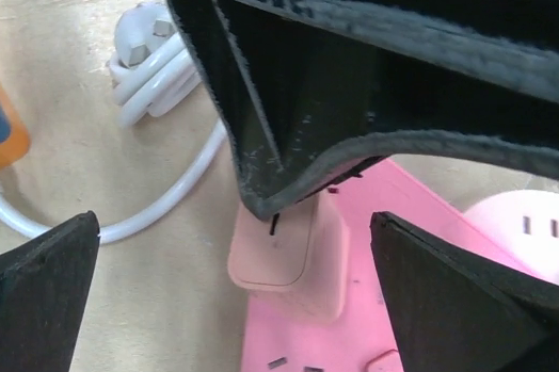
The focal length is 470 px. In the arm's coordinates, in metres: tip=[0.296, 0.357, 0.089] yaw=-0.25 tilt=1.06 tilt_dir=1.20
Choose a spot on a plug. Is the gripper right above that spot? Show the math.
Plug: pixel (287, 249)
Spot straight below the gripper: (204, 230)
Error right in the image ≈ 0.016 m
Error up in the image ≈ -0.009 m
Image right, in the arm's axes = (cos(yaw), sin(yaw)) = (cos(-0.25), sin(-0.25)) = (0.969, -0.247)
Image up, in the arm's axes = (-sin(yaw), cos(yaw)) = (0.247, 0.969)
Move = error right · image right + error up · image up = 0.016 · (0.969, -0.247) + (-0.009) · (0.247, 0.969) = (0.013, -0.013) m
Target = tip + move = (0.296, 0.357) + (0.013, -0.013) = (0.309, 0.344) m
Distance to move = √(0.013² + (-0.013)²) = 0.018 m
Lined up (within 0.02 m)? 0.018 < 0.02, so yes
